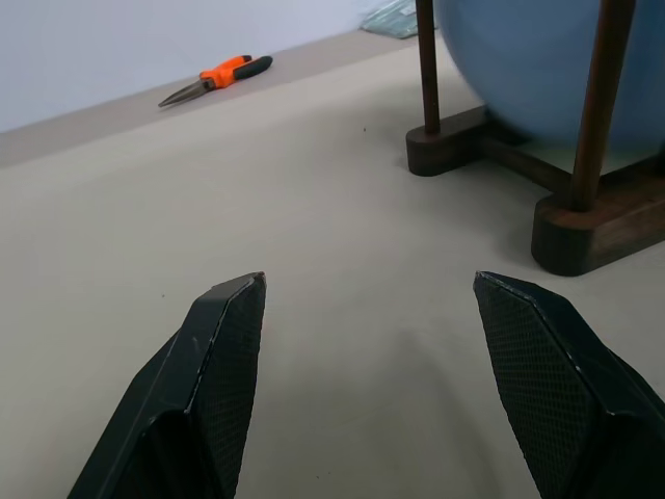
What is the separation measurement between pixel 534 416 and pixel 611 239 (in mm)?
93

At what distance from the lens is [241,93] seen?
0.441m

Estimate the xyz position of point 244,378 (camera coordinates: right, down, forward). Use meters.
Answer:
(-0.018, 0.026, 0.082)

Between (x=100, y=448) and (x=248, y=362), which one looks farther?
(x=248, y=362)

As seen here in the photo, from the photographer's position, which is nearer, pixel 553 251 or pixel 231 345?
pixel 231 345

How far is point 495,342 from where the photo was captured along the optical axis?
9.4cm

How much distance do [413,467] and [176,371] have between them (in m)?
0.066

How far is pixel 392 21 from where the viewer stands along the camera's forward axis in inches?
21.86

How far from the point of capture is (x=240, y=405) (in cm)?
7.8

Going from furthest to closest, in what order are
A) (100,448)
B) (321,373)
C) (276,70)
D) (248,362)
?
1. (276,70)
2. (321,373)
3. (248,362)
4. (100,448)

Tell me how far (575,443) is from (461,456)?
41 mm

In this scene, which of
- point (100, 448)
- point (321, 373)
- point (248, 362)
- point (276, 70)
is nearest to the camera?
point (100, 448)

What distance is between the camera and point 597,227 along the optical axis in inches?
5.24

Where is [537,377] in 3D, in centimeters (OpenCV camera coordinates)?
(3.7, 2.3, 7.3)

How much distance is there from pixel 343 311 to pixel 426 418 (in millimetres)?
49

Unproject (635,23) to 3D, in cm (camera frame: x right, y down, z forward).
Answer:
(8.2, -6.1, 10.9)

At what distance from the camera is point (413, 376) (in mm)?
121

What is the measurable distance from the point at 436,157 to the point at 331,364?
12.7 centimetres

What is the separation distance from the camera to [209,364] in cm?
6.5

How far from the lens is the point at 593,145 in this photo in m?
0.123

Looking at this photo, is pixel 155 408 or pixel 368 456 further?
pixel 368 456

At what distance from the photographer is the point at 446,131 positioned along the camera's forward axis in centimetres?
20.9
